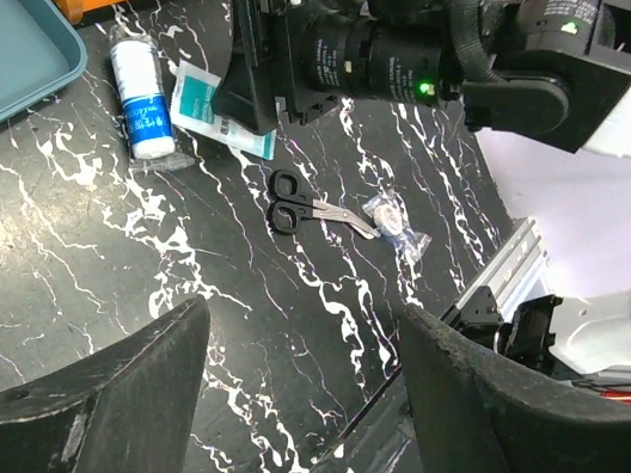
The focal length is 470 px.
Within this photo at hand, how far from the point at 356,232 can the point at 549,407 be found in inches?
17.23

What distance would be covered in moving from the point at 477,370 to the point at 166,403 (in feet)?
0.231

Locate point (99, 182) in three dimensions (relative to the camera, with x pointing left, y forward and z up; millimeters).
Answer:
(158, 340, 40)

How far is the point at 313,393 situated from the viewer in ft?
1.427

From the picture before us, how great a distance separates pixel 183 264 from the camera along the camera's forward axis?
372 mm

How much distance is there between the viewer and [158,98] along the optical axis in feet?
1.146

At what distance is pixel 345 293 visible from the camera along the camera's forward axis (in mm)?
481

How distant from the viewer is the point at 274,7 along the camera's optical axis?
0.303 m

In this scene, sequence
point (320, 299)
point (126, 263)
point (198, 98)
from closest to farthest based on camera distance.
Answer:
point (126, 263) → point (198, 98) → point (320, 299)

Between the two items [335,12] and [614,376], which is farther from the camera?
[614,376]

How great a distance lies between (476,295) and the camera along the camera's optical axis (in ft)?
2.052

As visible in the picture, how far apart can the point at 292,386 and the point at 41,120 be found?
292 mm

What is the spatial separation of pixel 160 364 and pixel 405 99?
9.77 inches

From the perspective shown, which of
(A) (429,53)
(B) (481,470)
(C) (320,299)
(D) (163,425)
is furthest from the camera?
(C) (320,299)

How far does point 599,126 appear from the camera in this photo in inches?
10.03

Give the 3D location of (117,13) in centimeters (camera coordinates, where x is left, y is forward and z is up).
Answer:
(15.6, 36.9, 17.6)

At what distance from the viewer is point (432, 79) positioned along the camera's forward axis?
0.920 feet

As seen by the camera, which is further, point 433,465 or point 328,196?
point 328,196

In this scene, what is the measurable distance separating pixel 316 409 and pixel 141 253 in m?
0.215

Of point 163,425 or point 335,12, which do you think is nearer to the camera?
point 163,425

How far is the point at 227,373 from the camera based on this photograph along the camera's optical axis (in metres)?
0.381

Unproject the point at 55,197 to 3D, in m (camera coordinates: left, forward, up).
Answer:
(0.179, 0.319, 0.027)

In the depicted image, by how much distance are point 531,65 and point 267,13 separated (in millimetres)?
169
